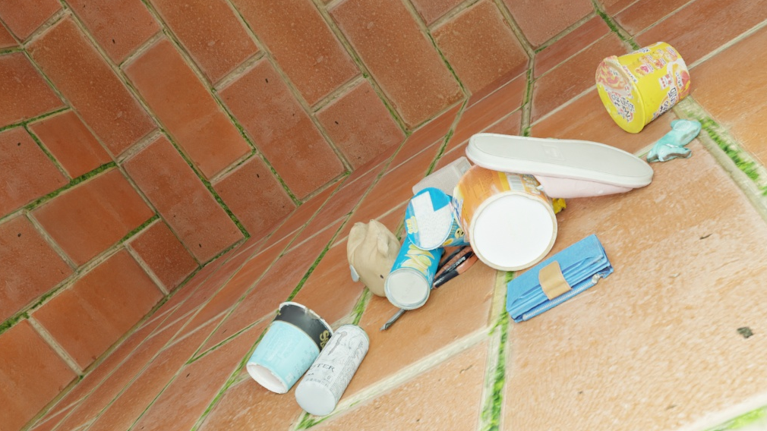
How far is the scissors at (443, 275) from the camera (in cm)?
112.0
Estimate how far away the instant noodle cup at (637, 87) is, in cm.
119.5
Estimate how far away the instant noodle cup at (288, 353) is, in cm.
114.6
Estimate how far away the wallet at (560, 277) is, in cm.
84.4
